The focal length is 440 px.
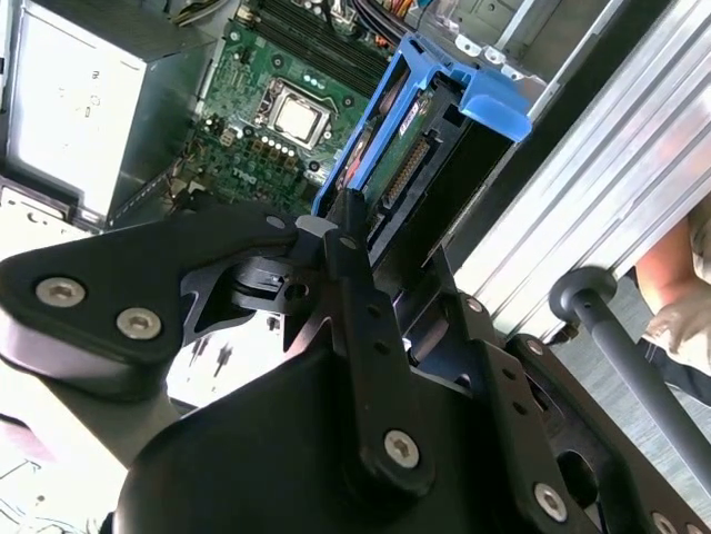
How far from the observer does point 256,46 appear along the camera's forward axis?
402mm

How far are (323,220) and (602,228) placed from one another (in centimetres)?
47.5

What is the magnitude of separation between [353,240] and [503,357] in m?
0.049

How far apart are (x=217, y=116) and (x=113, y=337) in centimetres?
41.7

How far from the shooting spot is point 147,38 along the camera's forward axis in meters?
0.318

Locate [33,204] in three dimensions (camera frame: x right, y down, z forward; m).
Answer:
(-0.240, -0.045, 0.325)

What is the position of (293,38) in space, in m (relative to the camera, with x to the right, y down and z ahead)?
(-0.055, -0.204, 0.394)

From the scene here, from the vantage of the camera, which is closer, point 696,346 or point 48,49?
point 48,49

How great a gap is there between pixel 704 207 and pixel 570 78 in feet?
1.741

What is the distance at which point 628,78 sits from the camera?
16.47 inches

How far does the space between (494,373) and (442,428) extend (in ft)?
0.061

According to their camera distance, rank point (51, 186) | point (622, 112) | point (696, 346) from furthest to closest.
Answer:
1. point (696, 346)
2. point (622, 112)
3. point (51, 186)

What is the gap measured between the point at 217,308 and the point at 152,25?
1.135 feet

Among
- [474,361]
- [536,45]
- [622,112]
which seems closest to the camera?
[474,361]

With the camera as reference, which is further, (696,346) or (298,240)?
(696,346)

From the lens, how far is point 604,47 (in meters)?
0.253

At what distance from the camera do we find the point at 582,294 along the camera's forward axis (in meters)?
0.530

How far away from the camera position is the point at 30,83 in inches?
11.50

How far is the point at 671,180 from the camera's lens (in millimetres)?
469

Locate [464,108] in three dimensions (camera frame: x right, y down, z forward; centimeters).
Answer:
(2.9, -4.1, 11.5)

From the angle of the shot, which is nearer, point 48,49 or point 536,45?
point 48,49

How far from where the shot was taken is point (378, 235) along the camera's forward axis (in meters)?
0.139

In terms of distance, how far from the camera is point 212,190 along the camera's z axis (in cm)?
47.9
